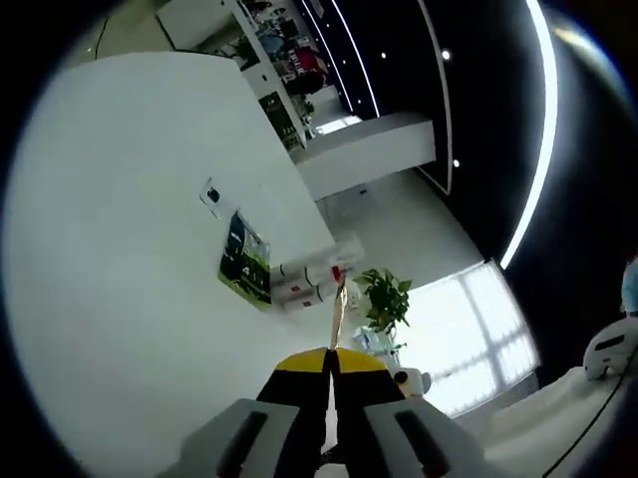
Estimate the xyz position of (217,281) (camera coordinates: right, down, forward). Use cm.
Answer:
(-14.8, 3.8, 25.2)

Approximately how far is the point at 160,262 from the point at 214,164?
23.2cm

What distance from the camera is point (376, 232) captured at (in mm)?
3196

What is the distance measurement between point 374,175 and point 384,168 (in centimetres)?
18.4

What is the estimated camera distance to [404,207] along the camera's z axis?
3296 mm

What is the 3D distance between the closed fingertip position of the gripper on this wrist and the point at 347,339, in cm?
78.8

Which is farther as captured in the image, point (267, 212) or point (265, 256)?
point (267, 212)

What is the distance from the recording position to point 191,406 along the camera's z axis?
12.8cm

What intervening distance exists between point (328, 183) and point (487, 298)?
8.971 ft

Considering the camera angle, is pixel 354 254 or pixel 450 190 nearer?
pixel 354 254

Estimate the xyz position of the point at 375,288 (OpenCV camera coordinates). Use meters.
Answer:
(0.264, 0.200, 1.158)

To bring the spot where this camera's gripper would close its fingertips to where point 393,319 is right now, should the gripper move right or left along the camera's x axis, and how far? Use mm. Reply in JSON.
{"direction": "right", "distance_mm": 367}

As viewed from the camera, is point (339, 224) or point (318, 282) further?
point (339, 224)

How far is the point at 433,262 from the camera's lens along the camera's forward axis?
8.658ft

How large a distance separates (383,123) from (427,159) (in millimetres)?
862

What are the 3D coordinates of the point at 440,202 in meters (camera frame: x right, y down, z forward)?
(1.885, -0.849, 3.136)

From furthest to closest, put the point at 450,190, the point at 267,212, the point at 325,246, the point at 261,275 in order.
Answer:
1. the point at 450,190
2. the point at 325,246
3. the point at 267,212
4. the point at 261,275

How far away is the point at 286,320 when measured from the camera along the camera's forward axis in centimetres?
40.5

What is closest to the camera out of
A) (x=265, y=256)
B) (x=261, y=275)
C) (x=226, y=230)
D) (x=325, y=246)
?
(x=226, y=230)

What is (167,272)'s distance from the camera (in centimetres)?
17.4

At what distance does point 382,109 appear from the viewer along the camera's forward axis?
152.89 inches

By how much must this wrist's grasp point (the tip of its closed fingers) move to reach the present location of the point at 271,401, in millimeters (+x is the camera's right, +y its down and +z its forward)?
(-18, 4, -63)

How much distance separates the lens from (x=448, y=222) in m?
2.89

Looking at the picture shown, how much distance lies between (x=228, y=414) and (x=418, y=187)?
13.112 ft

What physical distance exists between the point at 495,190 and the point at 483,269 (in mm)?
1092

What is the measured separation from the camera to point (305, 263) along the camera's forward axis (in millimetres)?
376

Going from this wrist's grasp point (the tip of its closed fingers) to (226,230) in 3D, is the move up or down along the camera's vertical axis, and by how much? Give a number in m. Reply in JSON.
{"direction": "up", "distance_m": 0.087}
